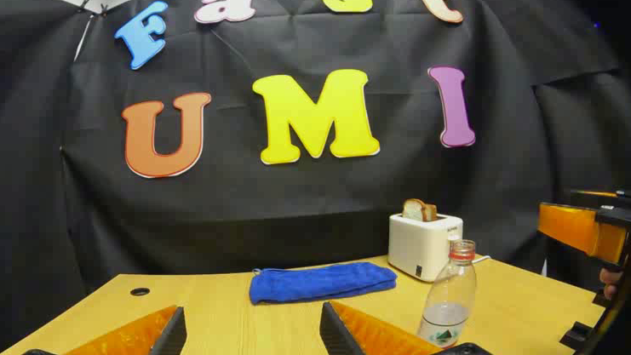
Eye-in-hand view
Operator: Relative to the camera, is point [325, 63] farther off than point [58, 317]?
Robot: Yes
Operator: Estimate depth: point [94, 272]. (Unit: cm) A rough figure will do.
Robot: 61
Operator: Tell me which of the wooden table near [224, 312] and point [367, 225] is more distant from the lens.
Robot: point [367, 225]
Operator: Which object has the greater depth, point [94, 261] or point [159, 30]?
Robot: point [159, 30]
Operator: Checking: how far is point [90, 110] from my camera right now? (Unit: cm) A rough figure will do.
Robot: 66
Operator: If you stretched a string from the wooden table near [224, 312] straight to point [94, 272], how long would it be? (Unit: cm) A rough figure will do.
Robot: 54
